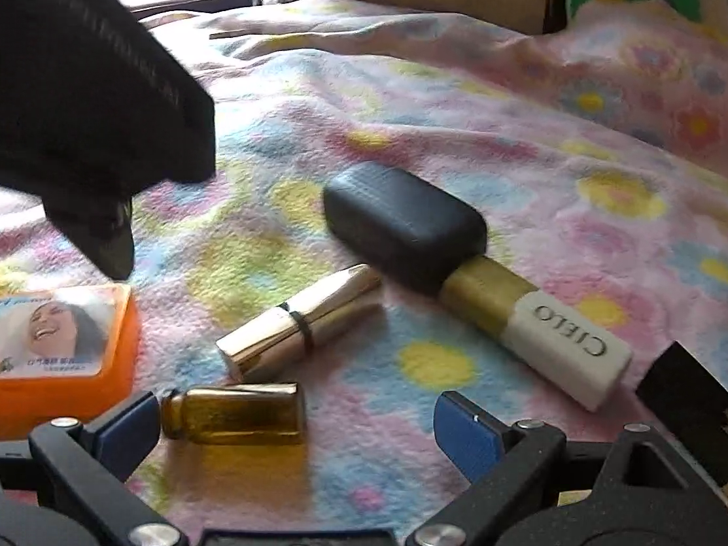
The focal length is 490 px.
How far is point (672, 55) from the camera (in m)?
0.38
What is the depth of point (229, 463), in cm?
16.0
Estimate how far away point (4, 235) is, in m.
0.27
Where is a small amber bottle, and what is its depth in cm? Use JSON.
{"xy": [256, 413], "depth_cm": 16.2}
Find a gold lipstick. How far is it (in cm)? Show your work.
Pixel: (289, 331)
Endpoints: (228, 369), (379, 276)
Size in the image = √((379 - 228)² + (369 - 276)²) = 177 px
Physical size ≈ 7.3 cm
Distance from the camera = focal length · physical size / size in the image = 490 · 7.3 / 177 = 20.2 cm
